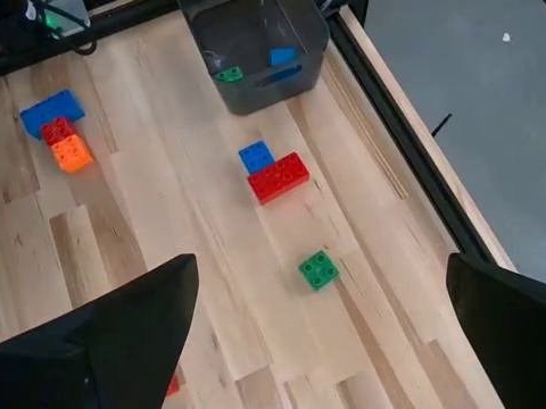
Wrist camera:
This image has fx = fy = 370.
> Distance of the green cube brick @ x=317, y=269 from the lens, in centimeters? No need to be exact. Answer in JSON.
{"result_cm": 38}
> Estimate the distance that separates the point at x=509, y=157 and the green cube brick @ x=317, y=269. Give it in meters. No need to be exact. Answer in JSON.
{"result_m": 1.28}
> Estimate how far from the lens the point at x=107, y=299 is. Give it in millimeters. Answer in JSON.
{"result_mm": 77}
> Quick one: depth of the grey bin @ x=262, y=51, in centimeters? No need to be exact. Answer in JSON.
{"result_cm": 49}
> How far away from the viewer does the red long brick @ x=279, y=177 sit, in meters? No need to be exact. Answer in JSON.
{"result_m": 0.41}
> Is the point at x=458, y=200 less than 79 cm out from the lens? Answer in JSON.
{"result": true}
